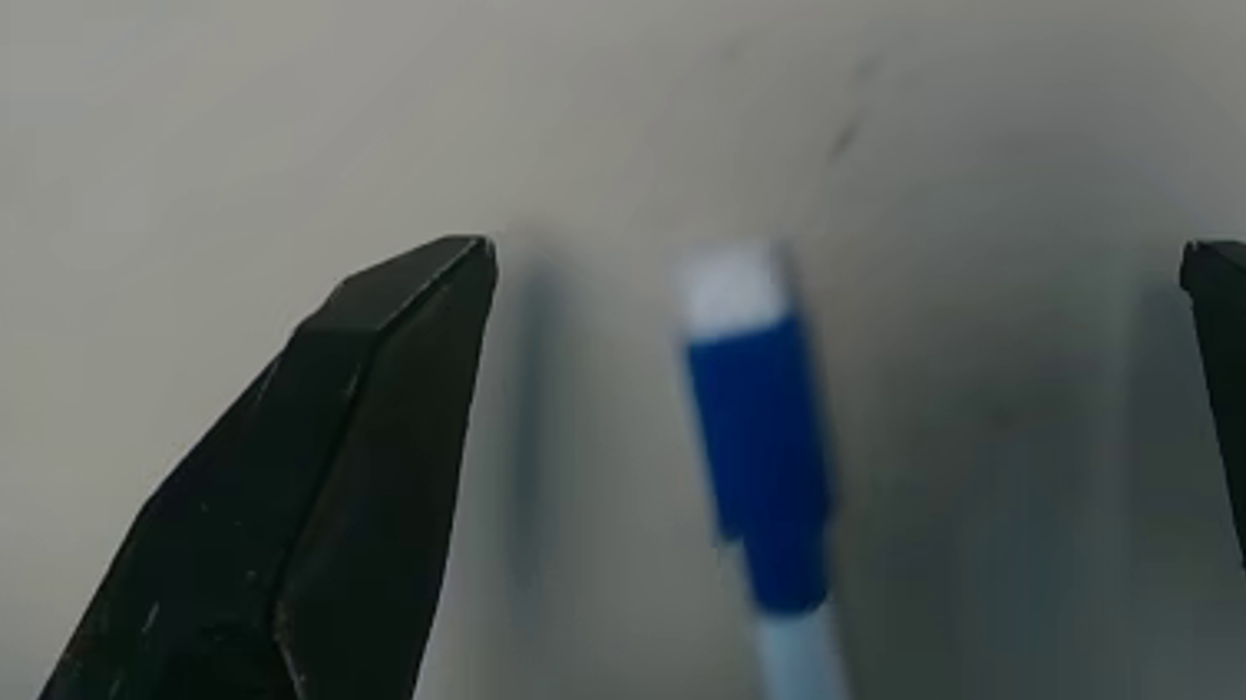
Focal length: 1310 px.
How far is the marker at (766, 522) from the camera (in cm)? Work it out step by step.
Real span ≈ 1.2 cm
Edges: (723, 531), (830, 510)
Span in the image = √((830 − 723)² + (531 − 510)²) = 109 px
Distance from the camera = focal length × real span ÷ span in the image = 1310 × 1.2 ÷ 109 = 14.4 cm
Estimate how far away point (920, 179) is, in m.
0.140
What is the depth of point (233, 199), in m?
0.137
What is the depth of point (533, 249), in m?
0.139
